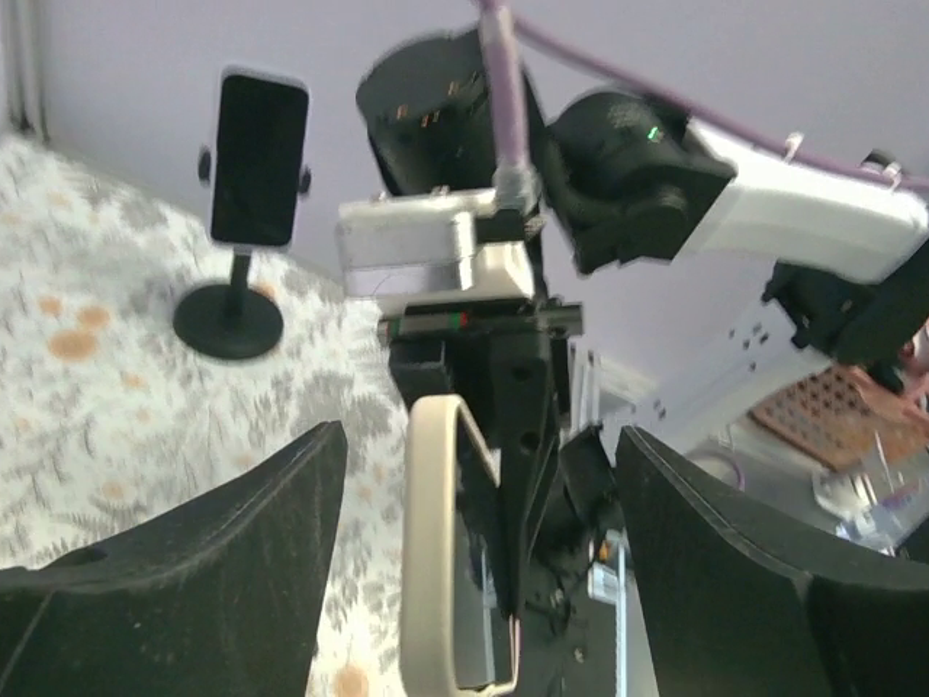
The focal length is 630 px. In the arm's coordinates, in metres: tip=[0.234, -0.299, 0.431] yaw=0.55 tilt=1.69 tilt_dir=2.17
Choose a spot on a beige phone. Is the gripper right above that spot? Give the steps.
Beige phone: at (440, 420)
Spot straight below the gripper: (466, 459)
Gap right in the image ~ -0.009 m
Gap up in the image ~ 0.009 m
Image right, in the arm's axes = (cos(yaw), sin(yaw)) = (cos(0.55), sin(0.55)) = (0.853, 0.523)
Image up, in the arm's axes = (-sin(yaw), cos(yaw)) = (-0.523, 0.853)
Move = gap right * image right + gap up * image up = -0.009 * (0.853, 0.523) + 0.009 * (-0.523, 0.853) = (-0.012, 0.003) m
Goal = tip + move = (0.234, -0.299) + (-0.012, 0.003) = (0.222, -0.296) m
Distance to move = sqrt((-0.012)**2 + 0.003**2) = 0.012 m
Lined up (within 0.02 m)? 0.012 < 0.02, so yes
